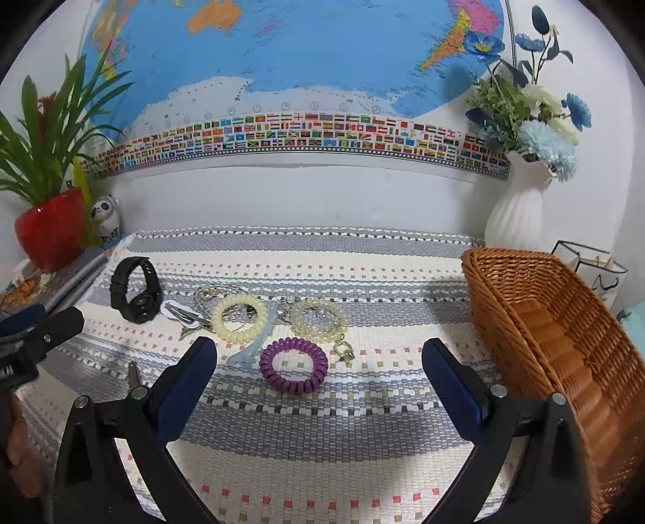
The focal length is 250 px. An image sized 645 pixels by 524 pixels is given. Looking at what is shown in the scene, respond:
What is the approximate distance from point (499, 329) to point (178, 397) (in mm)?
206

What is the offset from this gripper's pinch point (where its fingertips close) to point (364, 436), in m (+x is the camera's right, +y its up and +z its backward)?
(0.027, -0.075, -0.006)

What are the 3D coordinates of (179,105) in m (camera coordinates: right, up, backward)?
(-0.225, 0.259, -0.283)

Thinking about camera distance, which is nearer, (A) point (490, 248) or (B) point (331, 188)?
(A) point (490, 248)

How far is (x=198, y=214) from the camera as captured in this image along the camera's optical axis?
1.258 ft

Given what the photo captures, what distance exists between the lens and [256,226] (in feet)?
1.176

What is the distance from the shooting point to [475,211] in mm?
351

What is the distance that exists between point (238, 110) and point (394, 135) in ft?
0.742

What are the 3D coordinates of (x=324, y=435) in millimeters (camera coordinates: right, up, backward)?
(2, -110, -137)

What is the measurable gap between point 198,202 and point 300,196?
0.175 metres

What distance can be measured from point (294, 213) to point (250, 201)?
7.2 centimetres

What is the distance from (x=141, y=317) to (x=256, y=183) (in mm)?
249

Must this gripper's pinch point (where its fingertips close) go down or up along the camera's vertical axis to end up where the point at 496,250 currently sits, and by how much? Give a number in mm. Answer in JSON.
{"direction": "up", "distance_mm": 55}

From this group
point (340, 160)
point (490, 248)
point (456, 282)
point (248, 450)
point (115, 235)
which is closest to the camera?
point (248, 450)

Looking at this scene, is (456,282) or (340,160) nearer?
(456,282)

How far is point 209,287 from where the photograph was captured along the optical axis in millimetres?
262

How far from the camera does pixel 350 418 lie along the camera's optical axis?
0.482ft

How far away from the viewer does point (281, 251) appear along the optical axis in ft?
1.049

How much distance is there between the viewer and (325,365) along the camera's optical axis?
175 millimetres

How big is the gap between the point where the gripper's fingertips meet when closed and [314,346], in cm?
7.0

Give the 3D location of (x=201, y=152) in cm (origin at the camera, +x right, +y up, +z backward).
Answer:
(-18.8, 18.3, -32.8)

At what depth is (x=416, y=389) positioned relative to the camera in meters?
0.164

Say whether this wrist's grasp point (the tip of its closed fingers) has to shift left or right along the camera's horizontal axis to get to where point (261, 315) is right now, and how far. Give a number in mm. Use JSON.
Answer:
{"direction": "left", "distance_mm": 55}

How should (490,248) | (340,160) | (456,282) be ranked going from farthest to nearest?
(340,160) → (456,282) → (490,248)

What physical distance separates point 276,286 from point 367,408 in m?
0.163

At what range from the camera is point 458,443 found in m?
0.120

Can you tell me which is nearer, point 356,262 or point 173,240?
point 356,262
